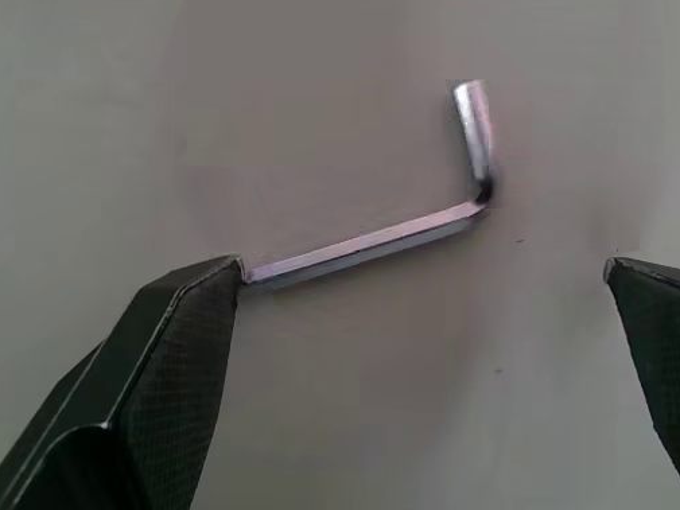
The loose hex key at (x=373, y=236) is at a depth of 0.109 m.
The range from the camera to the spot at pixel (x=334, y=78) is 0.109 m.
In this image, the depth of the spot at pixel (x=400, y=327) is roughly 0.110 m.
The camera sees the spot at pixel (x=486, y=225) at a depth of 0.110 m.
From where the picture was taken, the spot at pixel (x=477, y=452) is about 0.113 m away.
